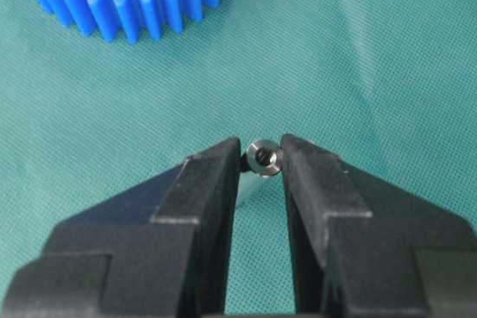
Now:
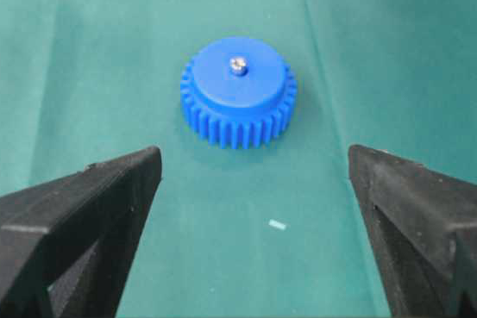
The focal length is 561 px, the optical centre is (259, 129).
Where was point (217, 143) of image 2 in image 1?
[97, 32]
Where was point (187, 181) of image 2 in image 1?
[43, 122]
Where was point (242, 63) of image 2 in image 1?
out of view
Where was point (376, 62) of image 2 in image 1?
out of view
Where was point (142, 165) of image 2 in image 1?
on the gripper
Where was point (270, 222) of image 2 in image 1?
hidden
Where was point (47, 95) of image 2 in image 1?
out of view
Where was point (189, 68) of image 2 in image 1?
out of view
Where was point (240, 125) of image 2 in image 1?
out of view
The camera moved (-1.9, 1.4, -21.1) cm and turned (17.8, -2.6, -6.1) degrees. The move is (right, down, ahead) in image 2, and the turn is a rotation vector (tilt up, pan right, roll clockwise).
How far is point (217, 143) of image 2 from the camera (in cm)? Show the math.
Match in image 1: (97, 32)
Lens distortion: small
Corrected for the turn = (97, 32) rotated by (-17.8, 2.6, 6.1) degrees = (127, 192)
Shift in x = 127 - 217 = -90 px
Pixels from centre = 127 - 259 = -132 px
Depth = (focal length * move right - pixels from centre * move ahead) / shift = (561 * (-1.9) - (-132) * (-21.1)) / (-90) = (-1065.9 - 2785.2) / (-90) = -3851.1 / (-90) = 42.8 cm
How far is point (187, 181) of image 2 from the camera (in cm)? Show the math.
Match in image 1: (43, 122)
Lens distortion: small
Corrected for the turn = (43, 122) rotated by (-17.8, 2.6, 6.1) degrees = (57, 277)
Shift in x = 57 - 187 = -130 px
Pixels from centre = 57 - 259 = -202 px
Depth = (focal length * move right - pixels from centre * move ahead) / shift = (561 * (-1.9) - (-202) * (-21.1)) / (-130) = (-1065.9 - 4262.2) / (-130) = -5328.1 / (-130) = 41.0 cm
